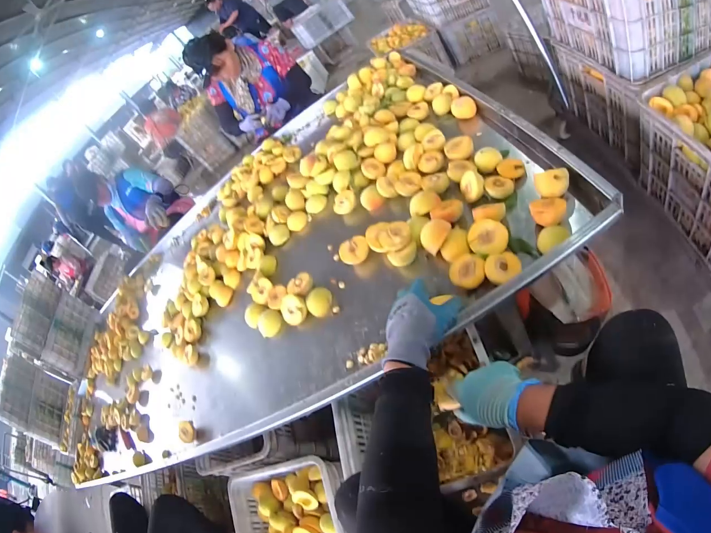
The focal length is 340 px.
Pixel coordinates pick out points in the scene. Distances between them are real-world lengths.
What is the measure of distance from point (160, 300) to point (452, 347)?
1.17m

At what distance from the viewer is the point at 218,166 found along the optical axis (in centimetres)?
309.6

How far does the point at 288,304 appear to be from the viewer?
69.0 cm

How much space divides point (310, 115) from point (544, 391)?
126.3 cm

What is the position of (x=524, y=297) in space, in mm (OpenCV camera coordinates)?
(368, 73, 685)

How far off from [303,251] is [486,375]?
58.4 centimetres

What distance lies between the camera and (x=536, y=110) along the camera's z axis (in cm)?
111.1

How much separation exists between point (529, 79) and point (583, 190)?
111.6cm

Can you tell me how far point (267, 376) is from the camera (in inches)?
27.22

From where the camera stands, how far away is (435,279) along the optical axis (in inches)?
22.93

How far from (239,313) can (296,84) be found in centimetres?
112.3

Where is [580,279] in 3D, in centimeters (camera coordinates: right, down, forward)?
(48.7, 3.6, 62.8)

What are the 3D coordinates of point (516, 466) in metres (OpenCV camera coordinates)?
(0.219, 0.290, 0.386)

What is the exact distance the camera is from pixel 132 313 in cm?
131.7

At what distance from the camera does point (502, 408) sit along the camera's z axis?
351 mm

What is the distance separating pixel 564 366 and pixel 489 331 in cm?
22.4

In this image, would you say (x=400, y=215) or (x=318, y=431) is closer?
(x=400, y=215)

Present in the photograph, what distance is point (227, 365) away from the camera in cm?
78.1

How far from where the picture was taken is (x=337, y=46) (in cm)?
289.5
